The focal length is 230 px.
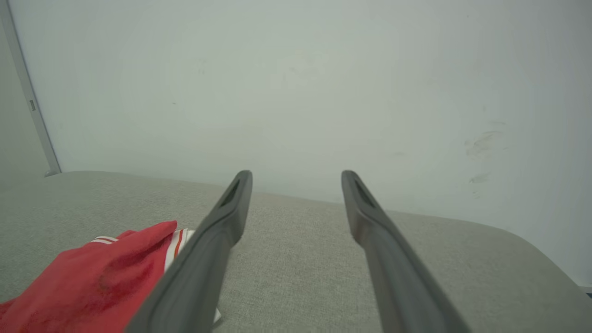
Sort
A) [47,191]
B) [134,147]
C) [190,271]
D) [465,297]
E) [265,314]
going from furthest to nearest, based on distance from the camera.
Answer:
[134,147]
[47,191]
[465,297]
[265,314]
[190,271]

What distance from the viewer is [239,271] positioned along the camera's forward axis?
0.925 ft

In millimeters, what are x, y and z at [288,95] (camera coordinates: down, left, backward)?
(-180, 16, -597)

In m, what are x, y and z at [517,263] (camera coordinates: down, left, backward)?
(0.150, -0.335, -0.322)

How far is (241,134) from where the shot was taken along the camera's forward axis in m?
0.67

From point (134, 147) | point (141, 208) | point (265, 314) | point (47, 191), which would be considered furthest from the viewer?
point (134, 147)

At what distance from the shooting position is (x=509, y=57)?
0.46m

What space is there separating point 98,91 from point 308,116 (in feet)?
2.31

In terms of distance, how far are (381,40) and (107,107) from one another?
2.817 ft

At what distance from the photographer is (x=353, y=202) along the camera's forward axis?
88 mm

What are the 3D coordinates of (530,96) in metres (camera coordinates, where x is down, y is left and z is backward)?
(-0.150, -0.525, -0.476)

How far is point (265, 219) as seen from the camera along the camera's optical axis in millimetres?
387

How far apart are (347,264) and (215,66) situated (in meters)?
0.58

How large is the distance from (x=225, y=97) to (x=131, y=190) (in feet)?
1.08

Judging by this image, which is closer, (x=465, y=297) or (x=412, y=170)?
(x=465, y=297)

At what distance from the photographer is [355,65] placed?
537 millimetres

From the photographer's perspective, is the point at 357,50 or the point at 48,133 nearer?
the point at 357,50

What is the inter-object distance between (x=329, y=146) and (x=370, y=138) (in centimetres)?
11.1

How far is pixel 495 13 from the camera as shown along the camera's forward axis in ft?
1.45

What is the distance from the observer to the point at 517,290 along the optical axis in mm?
273

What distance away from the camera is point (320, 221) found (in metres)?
0.39

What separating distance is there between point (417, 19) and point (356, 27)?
0.425ft

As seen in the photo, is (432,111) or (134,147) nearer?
(432,111)
